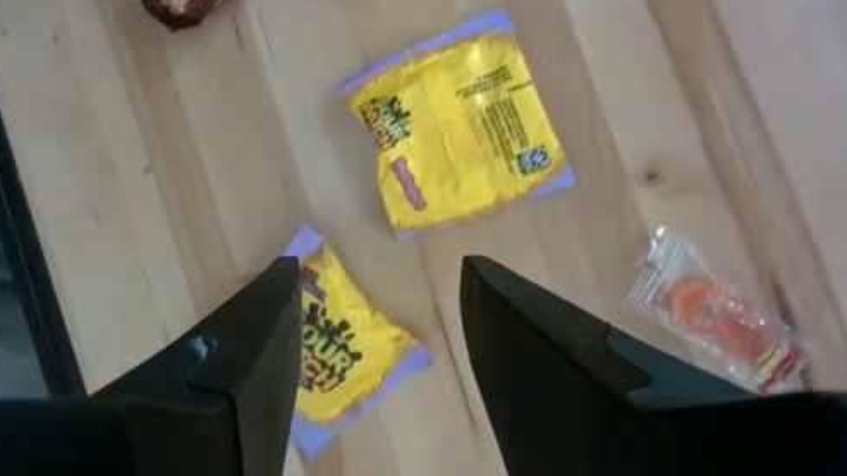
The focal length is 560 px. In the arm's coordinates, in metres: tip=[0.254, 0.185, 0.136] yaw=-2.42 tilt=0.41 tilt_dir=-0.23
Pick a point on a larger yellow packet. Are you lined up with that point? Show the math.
Larger yellow packet: pixel (464, 124)
Spot straight below the gripper: (446, 227)
Gap right in the image: about 0.008 m
Gap up in the image: about 0.044 m
Image right, in the arm's axes = (cos(yaw), sin(yaw)) = (cos(-2.42), sin(-2.42)) = (-0.751, -0.661)
Image up, in the arm's axes = (-sin(yaw), cos(yaw)) = (0.661, -0.751)
Move = gap right * image right + gap up * image up = 0.008 * (-0.751, -0.661) + 0.044 * (0.661, -0.751) = (0.023, -0.038) m
Target = tip + move = (0.254, 0.185) + (0.023, -0.038) = (0.277, 0.147) m
Distance to move = sqrt(0.023^2 + (-0.038)^2) = 0.044 m
Lined up (within 0.02 m)? 0.044 >= 0.02, so no
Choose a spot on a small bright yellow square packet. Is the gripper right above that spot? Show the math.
Small bright yellow square packet: pixel (344, 347)
Spot straight below the gripper: (446, 227)
Gap right in the image: about -0.040 m
Gap up in the image: about -0.050 m
Image right, in the arm's axes = (cos(yaw), sin(yaw)) = (cos(-2.42), sin(-2.42)) = (-0.751, -0.661)
Image up, in the arm's axes = (-sin(yaw), cos(yaw)) = (0.661, -0.751)
Move = gap right * image right + gap up * image up = -0.040 * (-0.751, -0.661) + (-0.050) * (0.661, -0.751) = (-0.003, 0.064) m
Target = tip + move = (0.254, 0.185) + (-0.003, 0.064) = (0.251, 0.249) m
Distance to move = sqrt((-0.003)^2 + 0.064^2) = 0.064 m
Lined up (within 0.02 m)? 0.064 >= 0.02, so no
